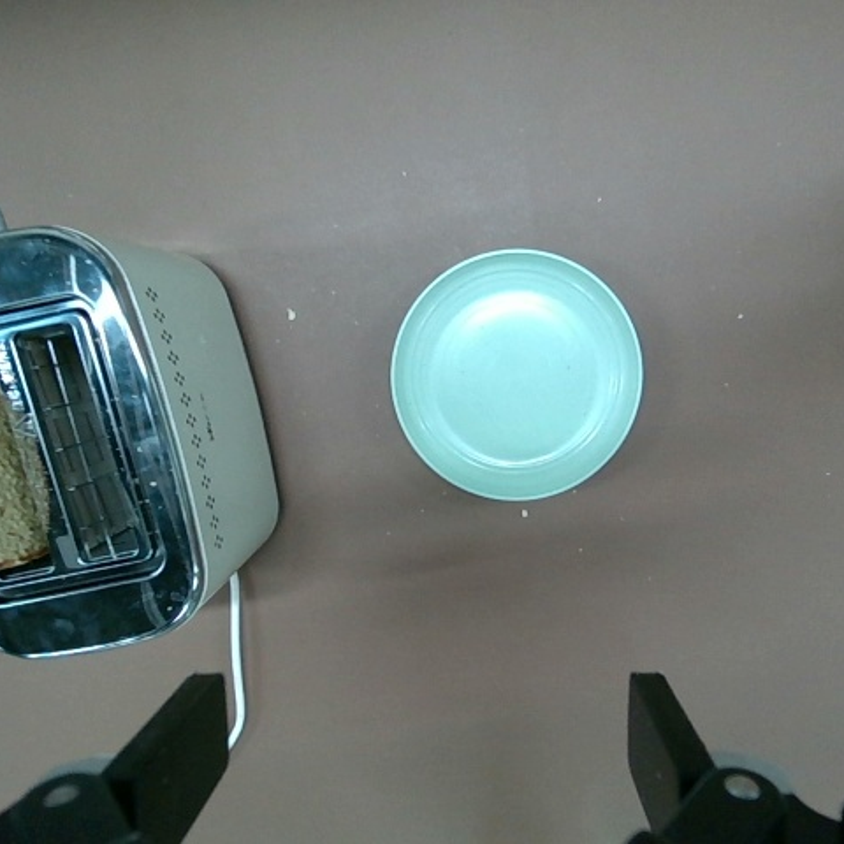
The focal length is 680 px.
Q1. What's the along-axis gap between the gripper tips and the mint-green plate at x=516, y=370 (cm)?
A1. 39.6

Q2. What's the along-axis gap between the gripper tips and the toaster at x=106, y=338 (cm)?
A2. 22.0

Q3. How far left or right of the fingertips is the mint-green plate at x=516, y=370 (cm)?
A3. right: 4.4

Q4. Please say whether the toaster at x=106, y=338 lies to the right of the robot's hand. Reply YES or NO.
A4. NO

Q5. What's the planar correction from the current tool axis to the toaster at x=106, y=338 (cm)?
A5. left: 19.3, then up: 9.4

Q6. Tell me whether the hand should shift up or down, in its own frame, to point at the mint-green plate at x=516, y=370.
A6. up

